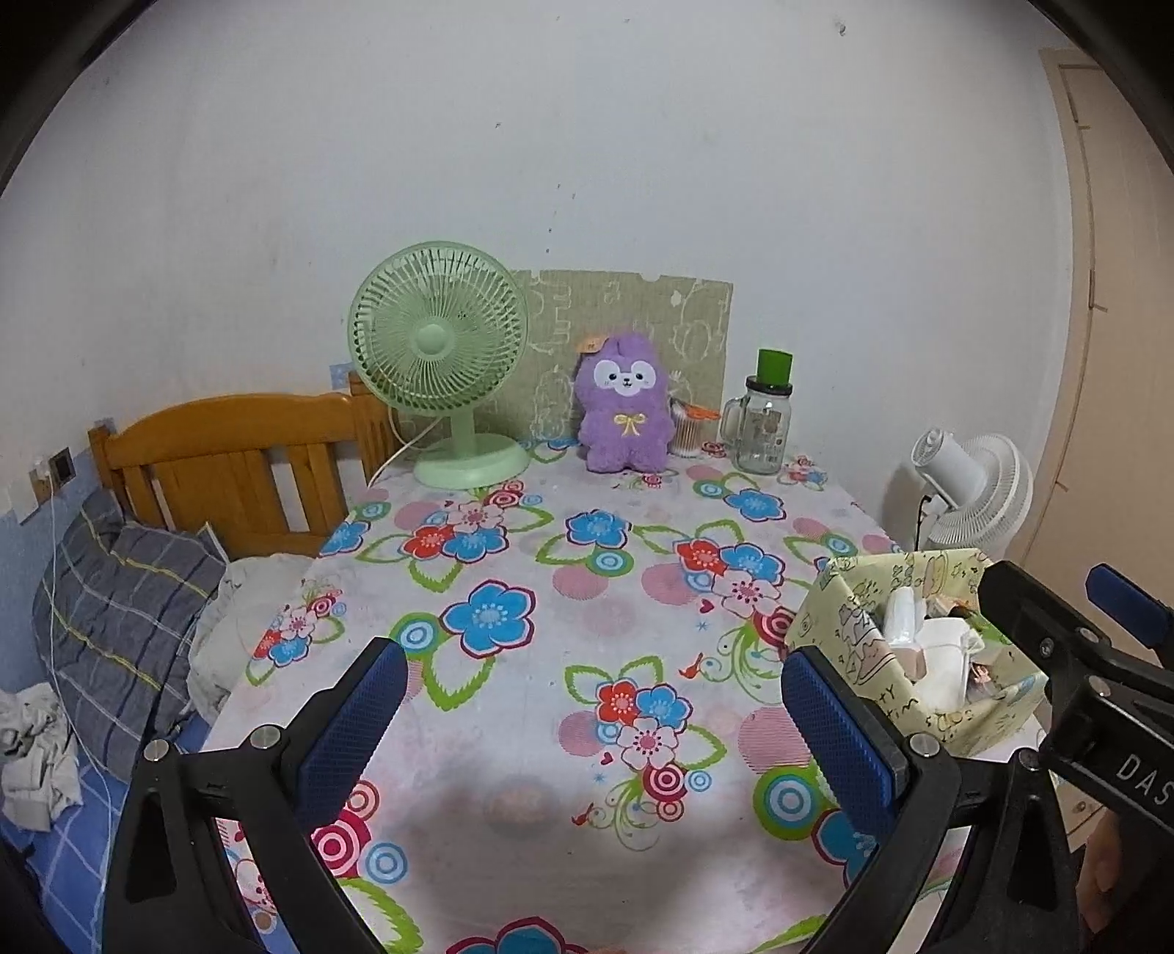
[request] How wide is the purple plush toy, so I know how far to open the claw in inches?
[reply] 4.9 inches.
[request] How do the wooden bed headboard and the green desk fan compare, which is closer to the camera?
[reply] The green desk fan.
